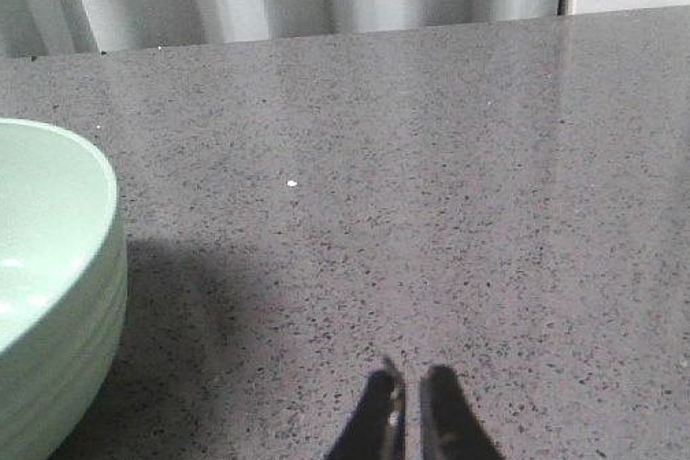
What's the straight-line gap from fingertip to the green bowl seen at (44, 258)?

10.4 in.

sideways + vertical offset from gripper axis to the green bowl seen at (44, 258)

6.6 in to the left, 2.0 in down.

